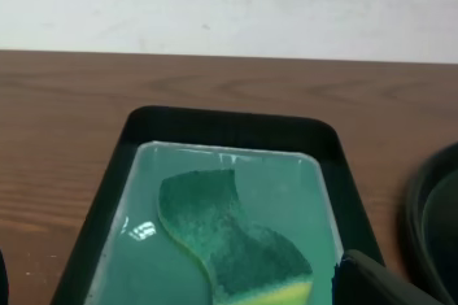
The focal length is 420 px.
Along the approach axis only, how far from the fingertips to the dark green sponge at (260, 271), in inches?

approximately 4.6 inches

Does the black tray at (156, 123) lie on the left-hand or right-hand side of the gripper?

left

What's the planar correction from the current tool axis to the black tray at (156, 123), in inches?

left by 0.6 inches and down by 4.2 inches

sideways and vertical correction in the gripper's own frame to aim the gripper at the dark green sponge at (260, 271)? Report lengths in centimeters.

right by 5.3 centimeters and down by 11.9 centimeters

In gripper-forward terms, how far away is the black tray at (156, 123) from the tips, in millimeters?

approximately 293 millimeters

